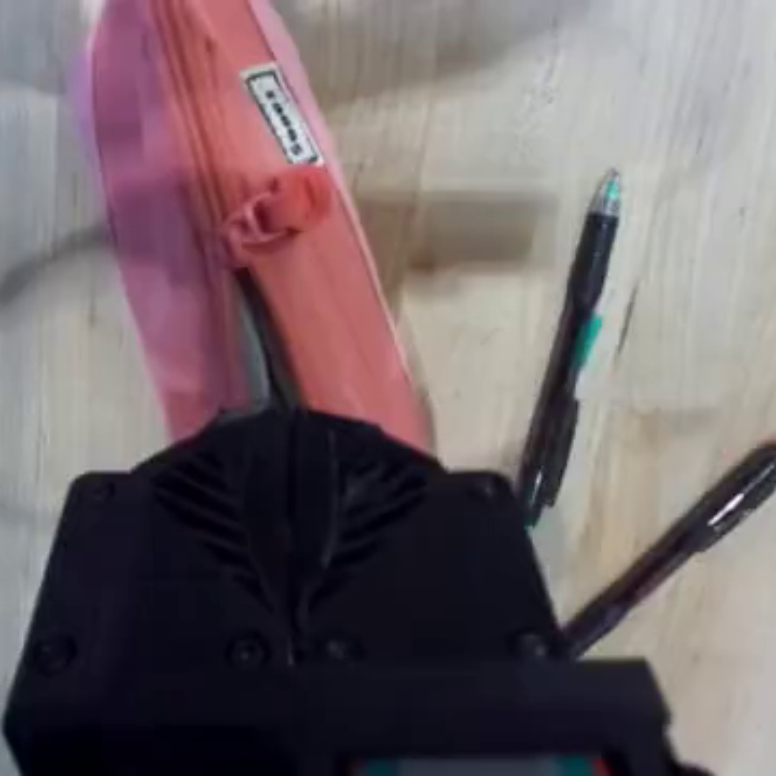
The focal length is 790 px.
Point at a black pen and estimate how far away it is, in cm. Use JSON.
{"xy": [755, 477], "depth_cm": 32.3}
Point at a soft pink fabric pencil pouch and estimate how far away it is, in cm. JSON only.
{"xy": [218, 169], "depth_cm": 21.5}
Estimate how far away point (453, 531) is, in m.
0.154
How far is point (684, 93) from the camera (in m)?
0.291
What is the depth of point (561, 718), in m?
0.108
